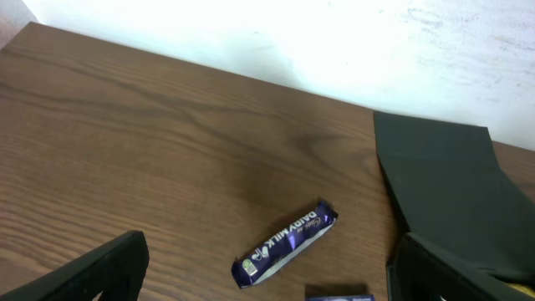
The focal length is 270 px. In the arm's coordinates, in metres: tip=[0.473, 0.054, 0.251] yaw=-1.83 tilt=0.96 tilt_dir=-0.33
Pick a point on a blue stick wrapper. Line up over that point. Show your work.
Blue stick wrapper: at (253, 268)
Going straight down, the gripper lands at: (245, 281)
Gap right in the image: about 0.008 m
Gap up in the image: about 0.013 m
Image right, in the arm's axes = (cos(yaw), sin(yaw)) = (cos(-1.83), sin(-1.83)) = (-0.256, -0.967)
Image up, in the arm's axes = (-sin(yaw), cos(yaw)) = (0.967, -0.256)
Move = gap right * image right + gap up * image up = 0.008 * (-0.256, -0.967) + 0.013 * (0.967, -0.256) = (0.011, -0.011) m
Target = tip + move = (0.473, 0.054) + (0.011, -0.011) = (0.484, 0.043) m
Length of the move = sqrt(0.011^2 + (-0.011)^2) = 0.016 m
Lined up already (within 0.02 m)? 0.016 < 0.02, so yes
